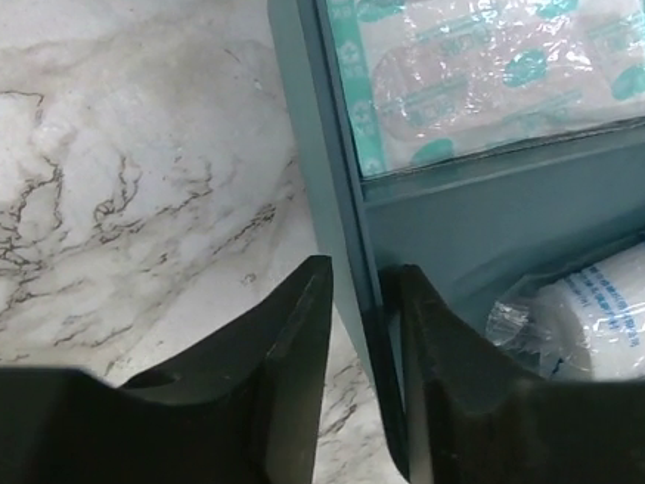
**Question:** checking depth order, the point at (x=632, y=443) or the point at (x=473, y=117) nearer the camera?
**Answer:** point at (x=632, y=443)

**Question:** camera to the point at (x=8, y=399) distance pls
Report lengths in cm.
**Answer:** 3.6

**Question:** Where along the depth axis is the point at (x=623, y=329), counting from the camera (cm)?
**Answer:** 13.5

**Question:** From the point at (x=8, y=399), how far is the point at (x=473, y=117) (cm)?
**Answer:** 12.2

**Question:** Camera-to-point at (x=393, y=433) range (cm)?
**Answer:** 14.0

**Question:** Is the point at (x=101, y=55) farther from the camera than the point at (x=443, y=239)? True or false?
**Answer:** True.

